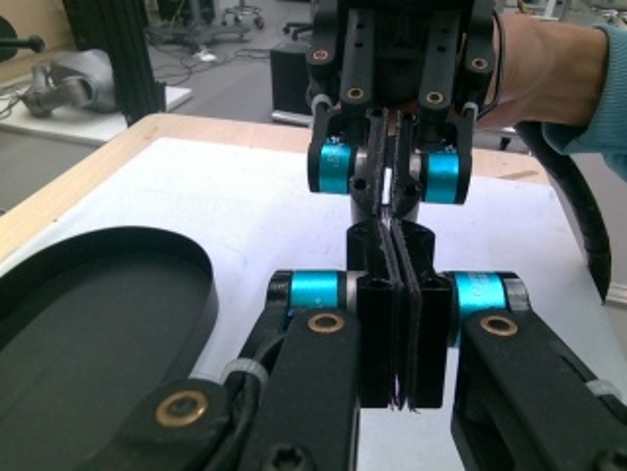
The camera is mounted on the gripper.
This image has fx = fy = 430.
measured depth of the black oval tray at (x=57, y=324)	0.323 m
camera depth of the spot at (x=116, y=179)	0.488 m
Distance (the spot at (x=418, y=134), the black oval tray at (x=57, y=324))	0.303 m
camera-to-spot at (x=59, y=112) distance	2.125 m
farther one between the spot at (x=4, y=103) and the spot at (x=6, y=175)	the spot at (x=4, y=103)
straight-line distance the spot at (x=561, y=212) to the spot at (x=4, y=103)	2.605 m
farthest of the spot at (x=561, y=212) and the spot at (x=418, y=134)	the spot at (x=561, y=212)
